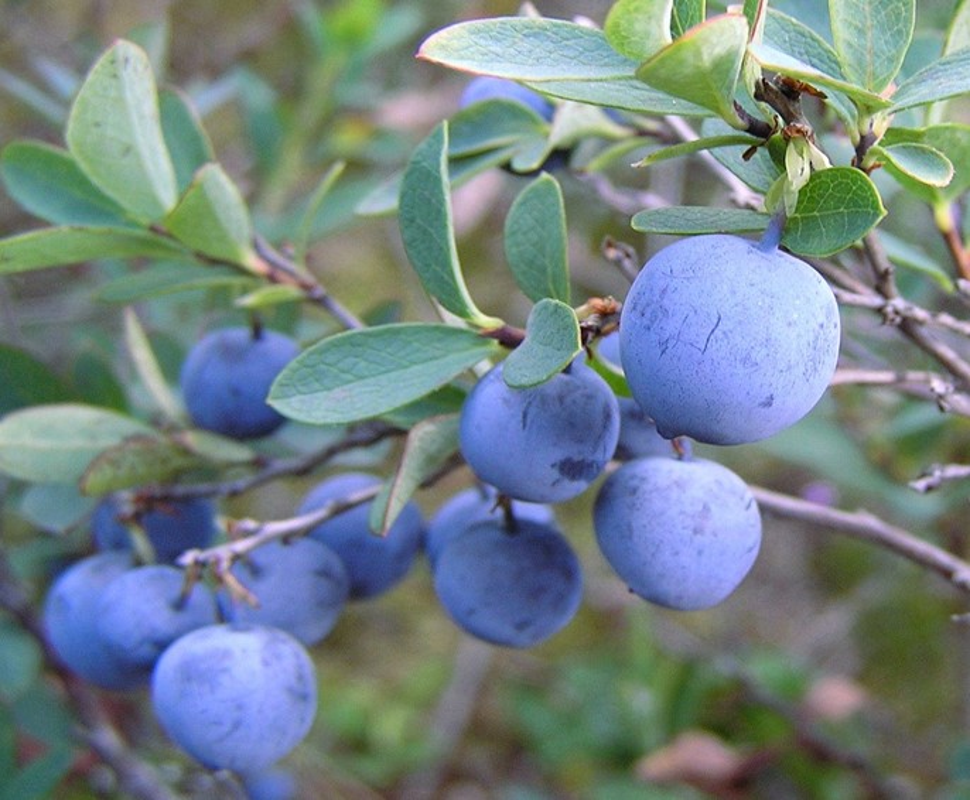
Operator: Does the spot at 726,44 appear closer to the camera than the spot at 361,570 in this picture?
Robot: Yep.
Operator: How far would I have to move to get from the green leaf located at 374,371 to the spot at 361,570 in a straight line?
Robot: Approximately 26 mm.
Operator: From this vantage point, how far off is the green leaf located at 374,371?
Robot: The camera is 84 mm from the green leaf located at 374,371.
